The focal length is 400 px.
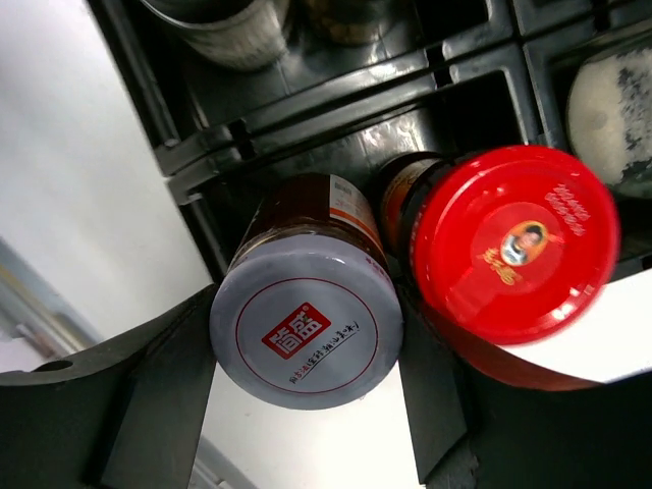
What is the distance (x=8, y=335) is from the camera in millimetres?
268

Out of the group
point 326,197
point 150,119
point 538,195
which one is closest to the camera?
point 538,195

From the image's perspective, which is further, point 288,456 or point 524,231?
point 288,456

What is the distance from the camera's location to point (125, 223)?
254 mm

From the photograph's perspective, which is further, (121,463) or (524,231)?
(524,231)

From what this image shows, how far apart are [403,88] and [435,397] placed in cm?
12.8

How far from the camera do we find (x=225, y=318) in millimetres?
117

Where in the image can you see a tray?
(306, 112)

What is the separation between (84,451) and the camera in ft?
0.209

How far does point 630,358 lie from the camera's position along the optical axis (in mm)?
289

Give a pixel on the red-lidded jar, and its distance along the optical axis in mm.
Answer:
(514, 246), 124 mm

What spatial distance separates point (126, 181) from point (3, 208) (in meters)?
0.081

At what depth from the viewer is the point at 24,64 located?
23.1 cm

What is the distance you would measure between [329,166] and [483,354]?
0.180 metres

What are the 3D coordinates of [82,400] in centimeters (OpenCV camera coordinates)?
(-3.8, 2.3, 6.1)

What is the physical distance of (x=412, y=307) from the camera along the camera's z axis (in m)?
0.120

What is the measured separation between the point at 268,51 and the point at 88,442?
0.643 feet

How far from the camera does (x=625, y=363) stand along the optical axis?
0.290 m

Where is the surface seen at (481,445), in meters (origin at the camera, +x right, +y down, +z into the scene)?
(0.026, 0.033, 0.067)

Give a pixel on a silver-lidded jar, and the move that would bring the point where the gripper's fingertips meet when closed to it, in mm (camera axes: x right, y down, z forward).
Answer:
(306,318), offset (0, 3, -33)
